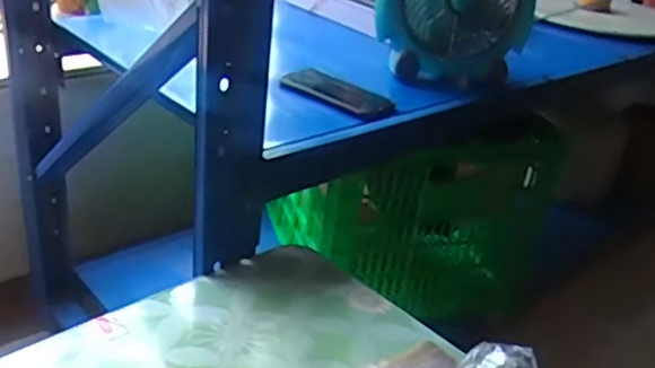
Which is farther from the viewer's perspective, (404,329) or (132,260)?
(132,260)

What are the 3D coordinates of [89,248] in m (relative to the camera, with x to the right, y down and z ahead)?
(-0.456, 0.125, 1.285)

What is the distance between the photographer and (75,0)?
1.52 meters

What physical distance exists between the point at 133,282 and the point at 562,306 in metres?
1.04

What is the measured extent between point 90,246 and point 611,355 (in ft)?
4.28

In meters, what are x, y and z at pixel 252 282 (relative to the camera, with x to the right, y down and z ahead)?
(-0.086, 0.113, 0.763)

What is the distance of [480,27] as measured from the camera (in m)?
1.01

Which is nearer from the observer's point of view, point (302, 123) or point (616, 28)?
point (302, 123)

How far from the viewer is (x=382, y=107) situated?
0.90 meters

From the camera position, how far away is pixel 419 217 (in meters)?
1.19

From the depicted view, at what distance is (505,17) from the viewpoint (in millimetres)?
1013

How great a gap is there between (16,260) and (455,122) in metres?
0.86

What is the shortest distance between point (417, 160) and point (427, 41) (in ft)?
0.62

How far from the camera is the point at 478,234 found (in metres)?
1.37

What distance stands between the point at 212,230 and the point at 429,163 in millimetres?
455

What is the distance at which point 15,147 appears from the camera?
3.812ft

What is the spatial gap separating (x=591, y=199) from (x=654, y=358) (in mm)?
458

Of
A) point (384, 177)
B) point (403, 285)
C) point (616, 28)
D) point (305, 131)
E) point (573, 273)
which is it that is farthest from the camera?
point (573, 273)

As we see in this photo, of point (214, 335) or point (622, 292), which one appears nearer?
point (214, 335)

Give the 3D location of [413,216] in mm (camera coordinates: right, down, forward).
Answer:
(151, 56, 1173)

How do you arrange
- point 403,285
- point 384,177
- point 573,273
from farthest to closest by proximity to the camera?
point 573,273 > point 403,285 > point 384,177

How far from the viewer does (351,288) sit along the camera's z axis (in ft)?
2.49

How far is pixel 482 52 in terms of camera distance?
104.1 cm
